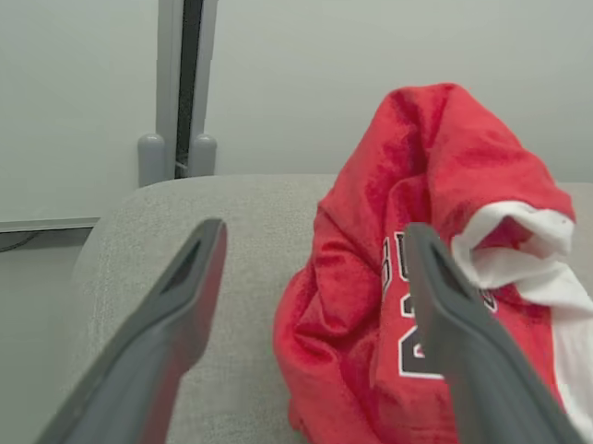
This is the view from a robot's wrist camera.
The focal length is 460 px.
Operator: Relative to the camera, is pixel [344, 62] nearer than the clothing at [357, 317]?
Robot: no
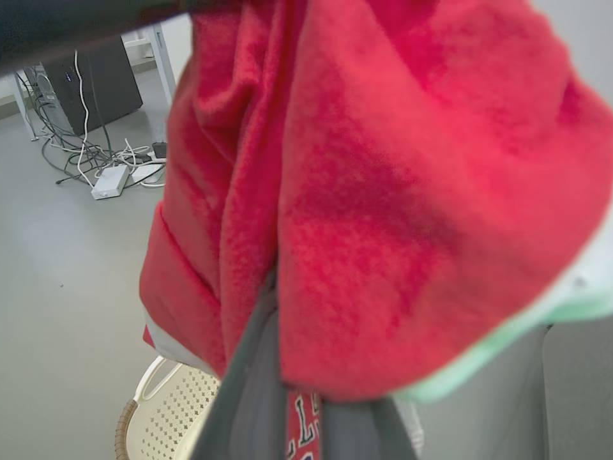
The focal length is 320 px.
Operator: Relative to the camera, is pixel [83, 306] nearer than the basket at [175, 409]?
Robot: no
